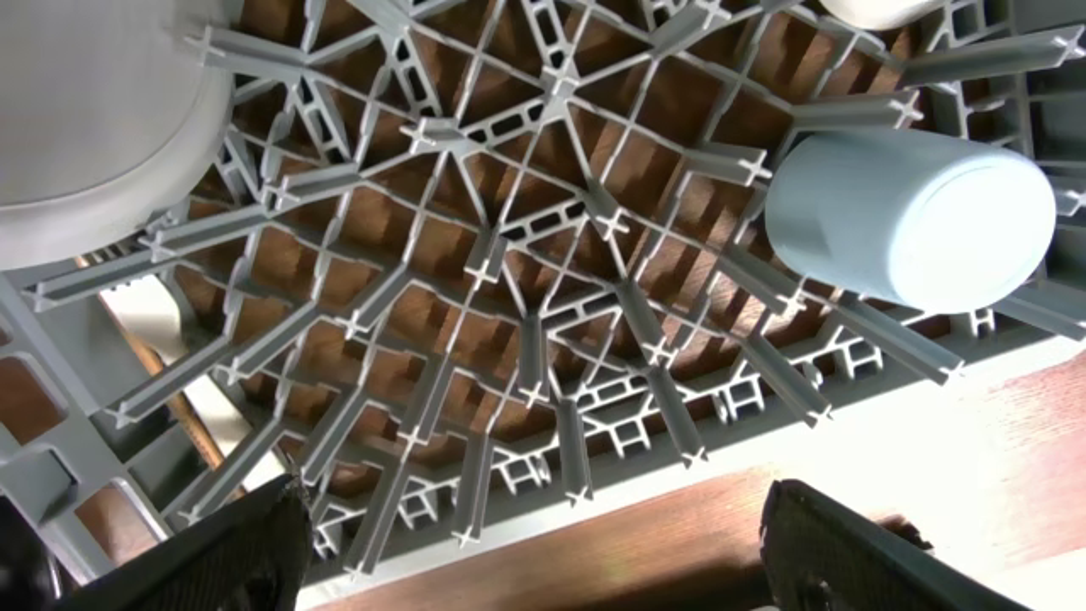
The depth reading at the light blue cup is 0.184 m.
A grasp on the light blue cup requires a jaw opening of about 0.063 m.
